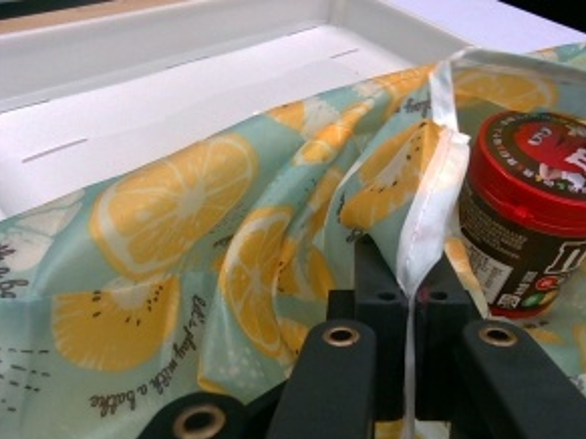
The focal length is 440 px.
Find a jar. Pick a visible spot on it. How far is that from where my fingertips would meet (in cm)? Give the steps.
Where the fingertips would meet: pixel (387, 271), depth ≈ 11.4 cm
Jar: pixel (540, 216), depth ≈ 16.2 cm
Ahead = object depth - fingertip depth = 16.2 - 11.4 = 4.8 cm
Right of the fingertips ≈ 6.1 cm
Down from the fingertips ≈ -1.7 cm
Distance = √(ahead² + right² + down²) = √(4.8² + 6.1² + (-1.7)²) = 7.9 cm
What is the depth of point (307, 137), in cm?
14.0
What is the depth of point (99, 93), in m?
0.29
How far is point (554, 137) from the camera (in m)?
0.18
